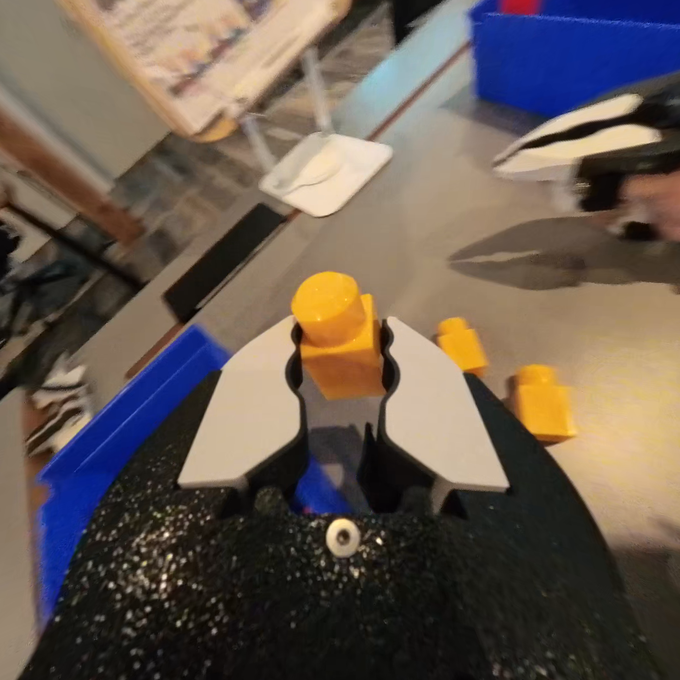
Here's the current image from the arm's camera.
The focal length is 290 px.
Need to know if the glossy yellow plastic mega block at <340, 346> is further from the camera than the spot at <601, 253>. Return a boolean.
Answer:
False
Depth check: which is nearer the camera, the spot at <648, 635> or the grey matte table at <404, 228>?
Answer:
The spot at <648, 635>
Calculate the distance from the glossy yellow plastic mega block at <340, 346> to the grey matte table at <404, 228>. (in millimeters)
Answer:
328 mm
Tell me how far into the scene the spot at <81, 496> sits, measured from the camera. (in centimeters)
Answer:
28.7 cm
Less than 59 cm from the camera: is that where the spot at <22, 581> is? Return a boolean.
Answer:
True
